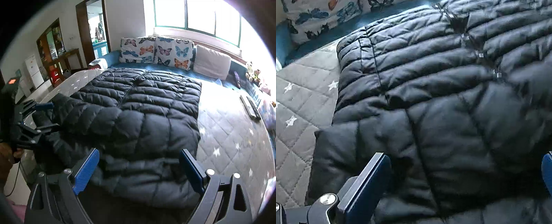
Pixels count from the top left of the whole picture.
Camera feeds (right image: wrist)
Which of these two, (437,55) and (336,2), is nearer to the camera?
(437,55)

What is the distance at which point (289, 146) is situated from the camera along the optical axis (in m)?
0.335

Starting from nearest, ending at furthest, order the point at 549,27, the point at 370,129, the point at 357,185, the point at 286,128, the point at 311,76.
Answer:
the point at 357,185 → the point at 370,129 → the point at 549,27 → the point at 286,128 → the point at 311,76

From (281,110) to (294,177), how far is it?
0.194 metres

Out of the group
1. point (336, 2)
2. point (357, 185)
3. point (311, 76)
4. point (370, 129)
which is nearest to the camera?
point (357, 185)

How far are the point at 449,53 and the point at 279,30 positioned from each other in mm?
1749

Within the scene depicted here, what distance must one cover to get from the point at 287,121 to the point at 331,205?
37.9 cm

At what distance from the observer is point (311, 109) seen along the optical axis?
38.2cm

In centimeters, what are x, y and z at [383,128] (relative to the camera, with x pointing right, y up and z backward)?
(-3.2, -1.7, -21.9)

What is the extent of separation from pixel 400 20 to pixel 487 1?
185mm

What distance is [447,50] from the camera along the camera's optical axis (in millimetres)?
312

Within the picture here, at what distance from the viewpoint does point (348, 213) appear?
0.239 feet

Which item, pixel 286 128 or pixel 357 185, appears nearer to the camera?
pixel 357 185

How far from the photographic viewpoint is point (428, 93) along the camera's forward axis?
0.254m

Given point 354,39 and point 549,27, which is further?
point 354,39

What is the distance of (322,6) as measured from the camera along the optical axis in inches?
61.05

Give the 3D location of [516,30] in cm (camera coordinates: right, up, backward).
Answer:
(15.8, 12.9, -29.6)

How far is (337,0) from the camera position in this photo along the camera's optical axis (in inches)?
61.24

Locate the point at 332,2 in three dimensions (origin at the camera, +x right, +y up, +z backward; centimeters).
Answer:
(-72.2, 86.6, -155.2)

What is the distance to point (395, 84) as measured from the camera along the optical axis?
0.280 meters

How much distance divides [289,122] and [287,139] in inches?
1.67

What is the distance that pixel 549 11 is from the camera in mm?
310

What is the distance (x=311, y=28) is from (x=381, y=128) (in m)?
1.761
